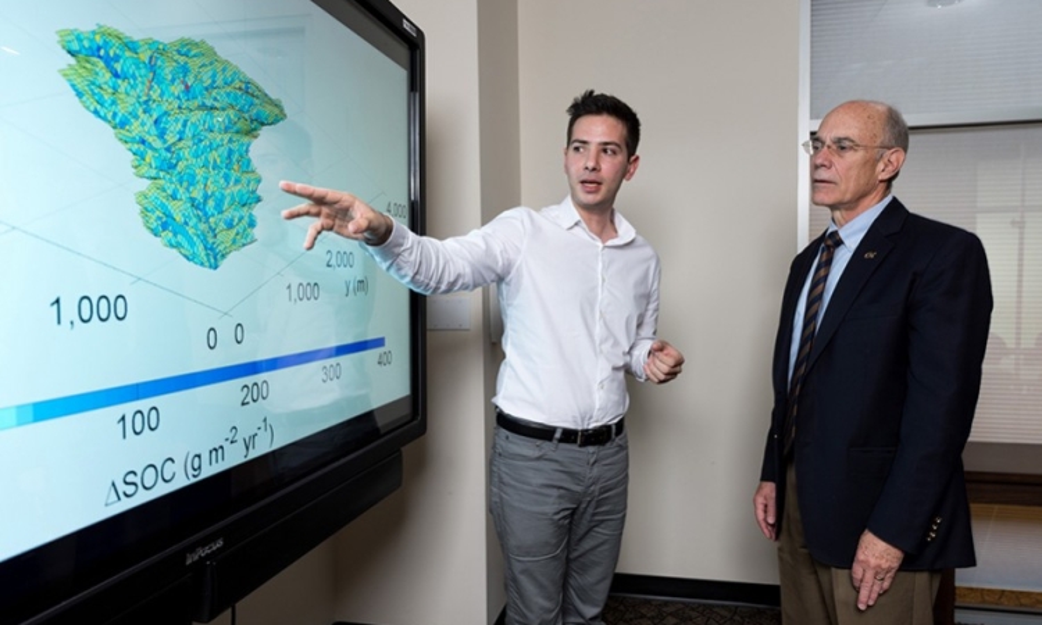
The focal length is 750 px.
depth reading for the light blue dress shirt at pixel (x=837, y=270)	5.1 ft.
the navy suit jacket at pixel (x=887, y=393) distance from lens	4.6 ft.
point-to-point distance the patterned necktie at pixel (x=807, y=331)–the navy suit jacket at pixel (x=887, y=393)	0.7 ft.
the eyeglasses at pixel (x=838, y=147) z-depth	5.0 ft.
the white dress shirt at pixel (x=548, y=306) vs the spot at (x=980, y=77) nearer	The white dress shirt at pixel (x=548, y=306).
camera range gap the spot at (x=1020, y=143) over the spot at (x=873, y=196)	2.2 ft.
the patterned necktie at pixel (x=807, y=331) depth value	5.1 ft.
